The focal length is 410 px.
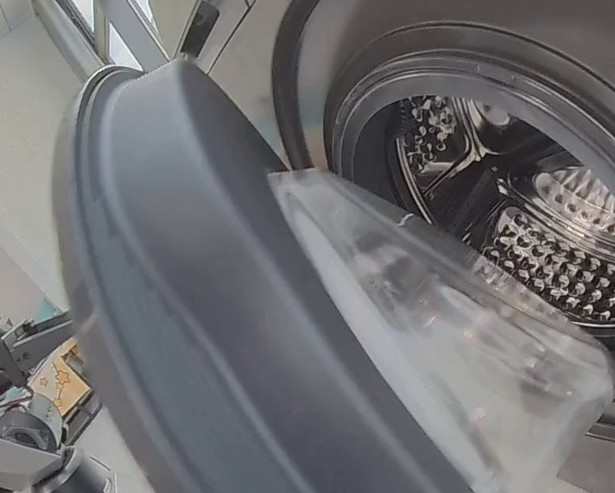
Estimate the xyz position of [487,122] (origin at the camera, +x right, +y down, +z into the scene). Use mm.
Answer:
(261, -199, 585)

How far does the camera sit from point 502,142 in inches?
22.70

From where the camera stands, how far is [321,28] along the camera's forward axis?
254 millimetres

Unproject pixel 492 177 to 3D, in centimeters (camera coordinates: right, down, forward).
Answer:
(28.3, -11.7, 60.8)

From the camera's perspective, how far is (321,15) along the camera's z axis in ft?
0.80

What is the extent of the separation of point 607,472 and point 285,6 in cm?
54.8

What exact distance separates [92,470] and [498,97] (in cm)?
59.3

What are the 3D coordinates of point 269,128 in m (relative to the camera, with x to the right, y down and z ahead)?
(-0.038, -0.111, 0.401)

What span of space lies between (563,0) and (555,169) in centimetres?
47.2

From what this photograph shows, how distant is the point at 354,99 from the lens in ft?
0.92

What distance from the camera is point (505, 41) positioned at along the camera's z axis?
0.16 meters

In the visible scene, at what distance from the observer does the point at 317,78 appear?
296 mm

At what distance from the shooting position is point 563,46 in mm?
140

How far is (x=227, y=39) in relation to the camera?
346 millimetres

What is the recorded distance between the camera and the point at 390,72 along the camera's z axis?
0.777 ft
